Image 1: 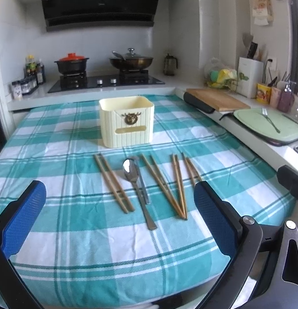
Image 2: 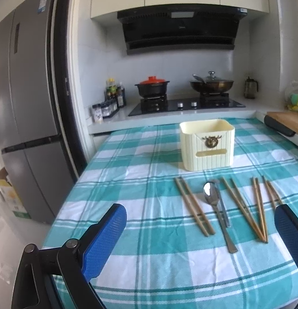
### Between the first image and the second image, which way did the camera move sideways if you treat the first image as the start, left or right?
left

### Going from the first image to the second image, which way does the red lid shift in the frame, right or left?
right

